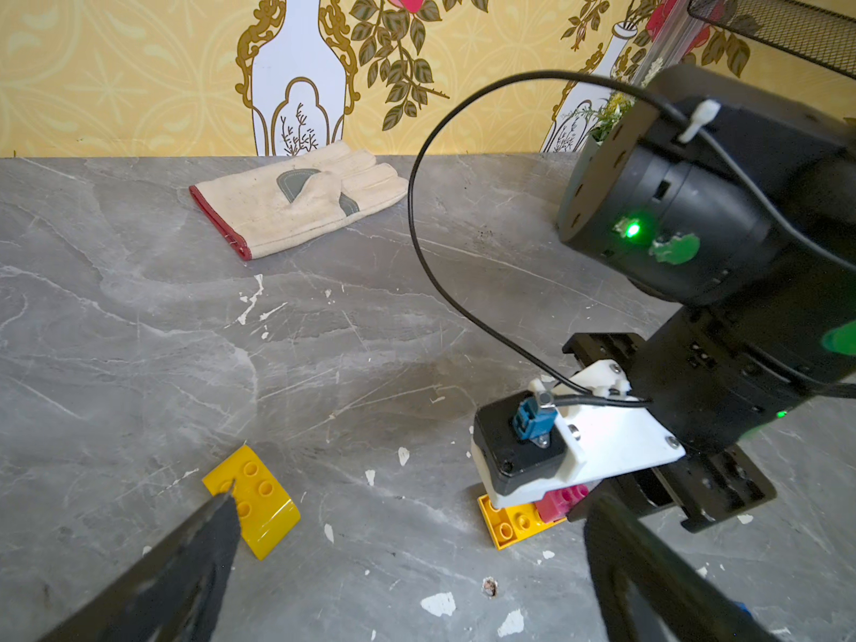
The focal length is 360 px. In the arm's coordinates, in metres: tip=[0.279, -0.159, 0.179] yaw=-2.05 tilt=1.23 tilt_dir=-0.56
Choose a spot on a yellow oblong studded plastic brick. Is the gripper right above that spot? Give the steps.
Yellow oblong studded plastic brick: at (253, 508)
Where the gripper would land: (348, 600)
Gap right in the picture ≈ -0.064 m
Gap up in the picture ≈ 0.039 m
Picture right, in the arm's axes = (cos(yaw), sin(yaw)) = (cos(-2.05), sin(-2.05)) = (-0.461, -0.887)
Picture up, in the arm's axes = (-sin(yaw), cos(yaw)) = (0.887, -0.461)
Move = gap right · picture right + gap up · picture up = -0.064 · (-0.461, -0.887) + 0.039 · (0.887, -0.461) = (0.064, 0.039) m
Target = tip + move = (0.279, -0.159) + (0.064, 0.039) = (0.343, -0.120) m
Length of the move = √(0.064² + 0.039²) = 0.075 m
Lined up (within 0.02 m)? 0.075 ≥ 0.02, so no
